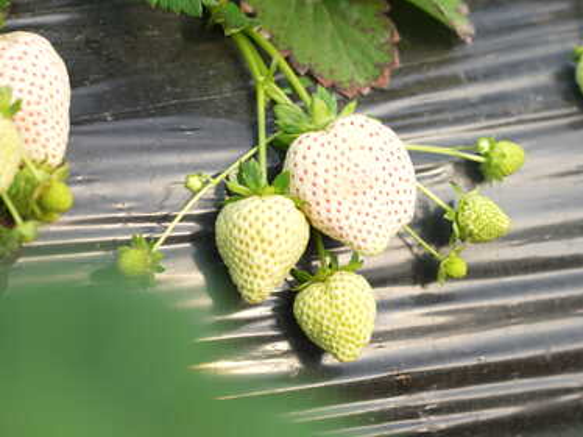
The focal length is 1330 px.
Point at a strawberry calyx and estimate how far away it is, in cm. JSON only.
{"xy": [309, 120], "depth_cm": 39.6}
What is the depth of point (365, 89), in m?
0.435
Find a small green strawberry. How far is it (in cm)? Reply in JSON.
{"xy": [261, 234], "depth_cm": 36.9}
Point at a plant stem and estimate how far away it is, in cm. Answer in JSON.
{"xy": [203, 192], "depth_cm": 39.6}
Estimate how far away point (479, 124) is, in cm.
44.9
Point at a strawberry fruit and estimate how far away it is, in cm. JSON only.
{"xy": [354, 181], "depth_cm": 38.3}
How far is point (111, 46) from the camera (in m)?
0.416
